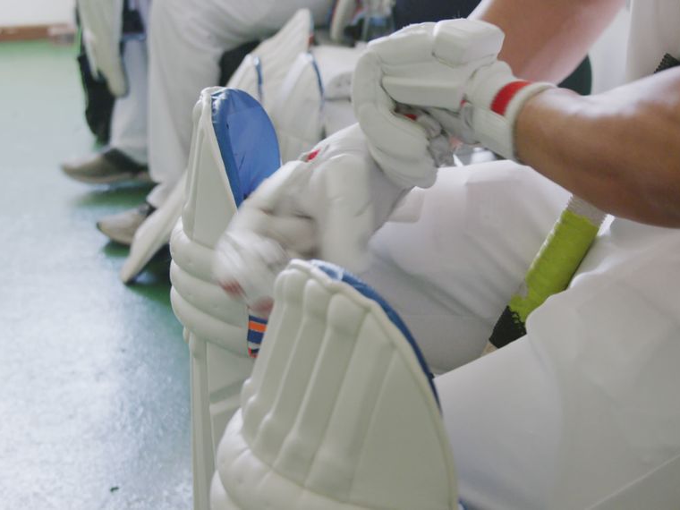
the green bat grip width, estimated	0.04 m
